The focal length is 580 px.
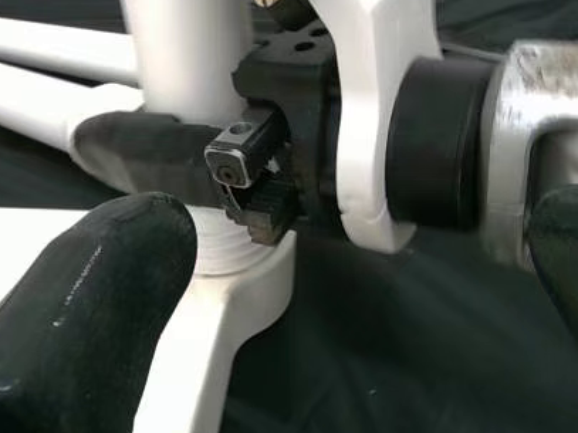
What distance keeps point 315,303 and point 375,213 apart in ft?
0.325

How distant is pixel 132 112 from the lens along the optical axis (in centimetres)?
19.6

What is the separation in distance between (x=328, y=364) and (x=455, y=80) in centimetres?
11.8

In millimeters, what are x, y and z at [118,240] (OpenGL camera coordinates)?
(-23, -3, -78)

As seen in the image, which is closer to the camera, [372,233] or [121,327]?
[121,327]

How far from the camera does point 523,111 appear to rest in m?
0.123

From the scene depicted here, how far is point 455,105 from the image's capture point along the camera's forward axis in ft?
0.429

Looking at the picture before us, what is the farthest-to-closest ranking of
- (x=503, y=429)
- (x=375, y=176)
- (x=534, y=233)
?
(x=503, y=429), (x=375, y=176), (x=534, y=233)

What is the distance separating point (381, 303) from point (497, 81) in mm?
122

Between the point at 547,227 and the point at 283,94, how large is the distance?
7.4 centimetres

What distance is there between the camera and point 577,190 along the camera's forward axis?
90mm

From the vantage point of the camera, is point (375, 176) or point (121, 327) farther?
point (375, 176)

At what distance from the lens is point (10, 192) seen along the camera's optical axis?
0.884ft

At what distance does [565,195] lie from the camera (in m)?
0.091

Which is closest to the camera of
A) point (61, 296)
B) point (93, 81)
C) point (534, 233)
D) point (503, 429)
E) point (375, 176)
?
point (61, 296)

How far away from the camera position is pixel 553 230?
9.1 centimetres

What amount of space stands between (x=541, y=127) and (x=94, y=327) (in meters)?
0.099

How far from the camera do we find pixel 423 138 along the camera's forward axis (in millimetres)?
132

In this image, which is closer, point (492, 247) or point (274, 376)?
point (492, 247)

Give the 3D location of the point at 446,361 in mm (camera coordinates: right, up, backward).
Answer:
(57, -52, -210)

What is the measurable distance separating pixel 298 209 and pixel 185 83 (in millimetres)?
56

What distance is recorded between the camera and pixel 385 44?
5.04 inches

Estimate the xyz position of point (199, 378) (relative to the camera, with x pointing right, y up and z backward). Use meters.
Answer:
(-0.026, -0.047, -0.174)
